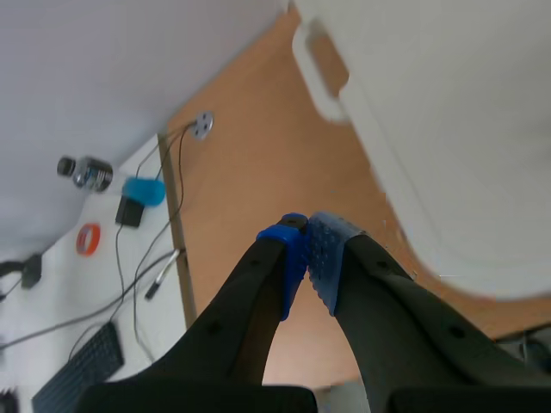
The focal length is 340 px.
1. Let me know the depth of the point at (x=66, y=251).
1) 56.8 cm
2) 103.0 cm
2
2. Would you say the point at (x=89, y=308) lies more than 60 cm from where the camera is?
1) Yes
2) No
1
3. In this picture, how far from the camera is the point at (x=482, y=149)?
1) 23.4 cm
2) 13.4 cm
1
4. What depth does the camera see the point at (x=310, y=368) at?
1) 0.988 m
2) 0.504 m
2
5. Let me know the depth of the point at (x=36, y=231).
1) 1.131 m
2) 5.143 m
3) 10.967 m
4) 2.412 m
1
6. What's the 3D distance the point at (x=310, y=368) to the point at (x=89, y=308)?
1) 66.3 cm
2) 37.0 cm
1
